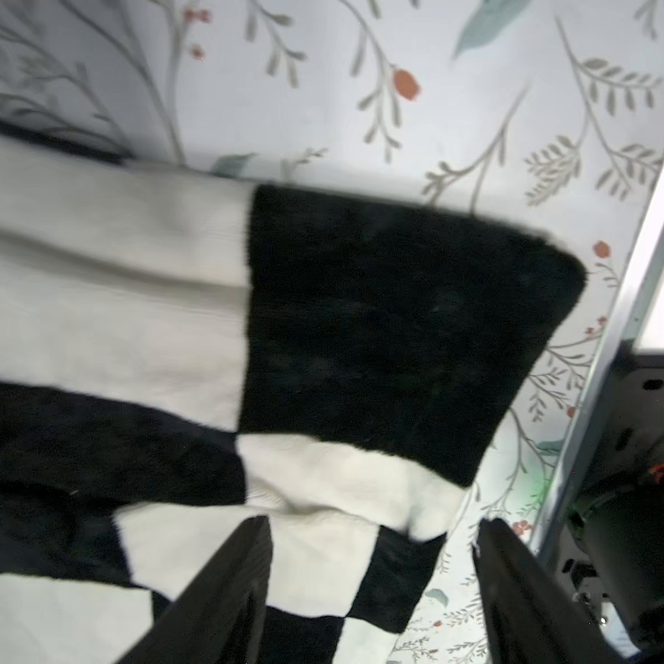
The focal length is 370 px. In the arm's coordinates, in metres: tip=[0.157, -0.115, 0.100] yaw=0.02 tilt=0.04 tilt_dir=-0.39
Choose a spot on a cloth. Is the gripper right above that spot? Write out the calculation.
Cloth: at (160, 356)
Spot straight below the gripper: (378, 344)
Offset right in the image ≈ -0.108 m
Offset up in the image ≈ -0.009 m
Image right, in the arm's axes = (cos(yaw), sin(yaw)) = (cos(0.02), sin(0.02)) = (1.000, 0.020)
Image up, in the arm's axes = (-sin(yaw), cos(yaw)) = (-0.020, 1.000)
Move = offset right * image right + offset up * image up = -0.108 * (1.000, 0.020) + (-0.009) * (-0.020, 1.000) = (-0.108, -0.011) m
Goal = tip + move = (0.157, -0.115) + (-0.108, -0.011) = (0.049, -0.126) m
Distance to move = sqrt((-0.108)^2 + (-0.011)^2) = 0.109 m
Lined up (within 0.02 m)? 0.109 >= 0.02, so no
